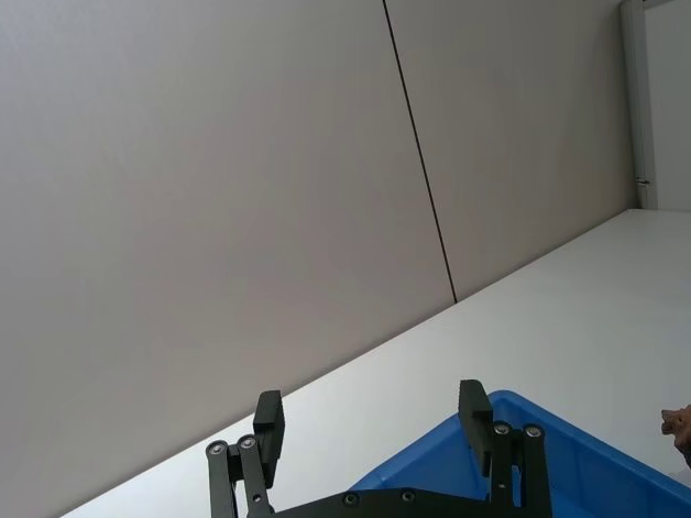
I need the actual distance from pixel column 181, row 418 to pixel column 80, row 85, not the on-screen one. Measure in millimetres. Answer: The distance is about 359 mm.
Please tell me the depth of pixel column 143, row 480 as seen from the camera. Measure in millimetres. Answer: It's 457 mm away.
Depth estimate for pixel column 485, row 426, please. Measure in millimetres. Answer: 154 mm or so.
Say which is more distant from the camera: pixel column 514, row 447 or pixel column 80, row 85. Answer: Pixel column 80, row 85 is further.
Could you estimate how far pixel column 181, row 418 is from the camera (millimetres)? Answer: I'd estimate 485 mm.
